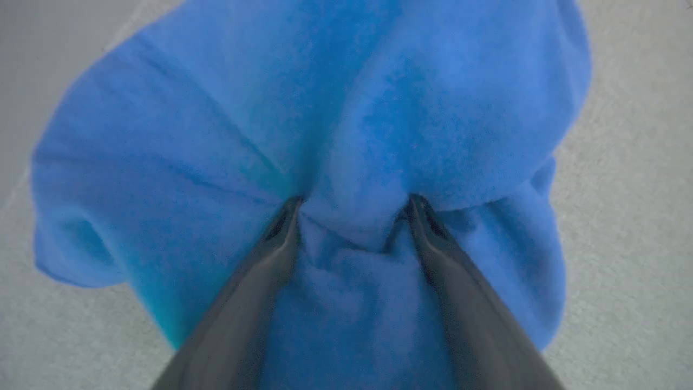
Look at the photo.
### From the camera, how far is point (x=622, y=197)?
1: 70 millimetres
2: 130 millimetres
2

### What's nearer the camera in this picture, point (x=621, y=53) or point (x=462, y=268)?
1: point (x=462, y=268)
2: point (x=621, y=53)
1

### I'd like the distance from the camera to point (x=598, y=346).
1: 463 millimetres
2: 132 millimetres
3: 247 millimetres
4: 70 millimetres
2

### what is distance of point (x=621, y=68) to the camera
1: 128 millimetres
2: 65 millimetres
1

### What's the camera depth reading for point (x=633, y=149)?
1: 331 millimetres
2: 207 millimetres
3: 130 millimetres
3

